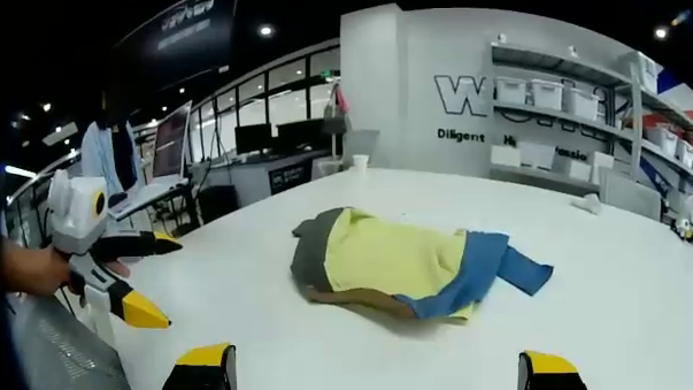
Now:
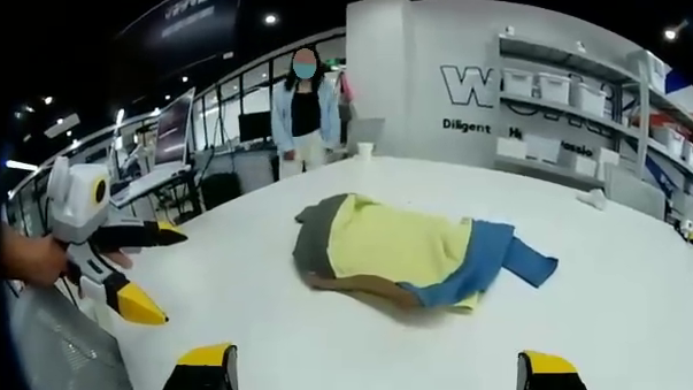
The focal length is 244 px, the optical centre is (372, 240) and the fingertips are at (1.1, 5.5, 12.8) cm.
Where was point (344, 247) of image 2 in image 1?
[340, 261]
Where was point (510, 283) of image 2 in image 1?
[505, 292]
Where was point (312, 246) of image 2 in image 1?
[309, 260]
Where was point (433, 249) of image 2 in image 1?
[428, 260]
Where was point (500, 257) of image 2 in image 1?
[495, 266]
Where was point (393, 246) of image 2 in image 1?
[389, 259]
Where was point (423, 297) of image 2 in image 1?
[418, 309]
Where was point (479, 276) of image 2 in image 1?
[474, 286]
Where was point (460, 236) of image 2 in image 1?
[454, 247]
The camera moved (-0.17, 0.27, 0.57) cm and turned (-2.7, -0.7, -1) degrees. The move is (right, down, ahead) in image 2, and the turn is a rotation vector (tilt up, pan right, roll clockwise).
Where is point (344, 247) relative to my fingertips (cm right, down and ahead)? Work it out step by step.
Same point in image 1: (340, 261)
Lens distortion: small
With the camera's turn undone = (340, 261) rotated by (2.7, 0.7, 1) degrees = (343, 249)
Parallax in y = 249 - 247 = 2 px, too small to triangulate
Estimated depth ≈ 35.5 cm
Right of the camera ≈ -4.2 cm
Down from the camera ≈ 1.1 cm
Offset = (right, down, depth) - fingertips = (-4.2, 1.1, 35.5) - (1.1, 5.5, 12.8) = (-5.3, -4.4, 22.7) cm
Would closing now pinch that exact spot? no
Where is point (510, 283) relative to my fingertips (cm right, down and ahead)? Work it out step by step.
Same point in image 1: (505, 292)
Lens distortion: too large to triangulate
Estimated depth ≈ 27.9 cm
Right of the camera ≈ 18.0 cm
Down from the camera ≈ 5.6 cm
Offset = (right, down, depth) - fingertips = (18.0, 5.6, 27.9) - (1.1, 5.5, 12.8) = (16.9, 0.1, 15.1) cm
Would closing now pinch that exact spot? no
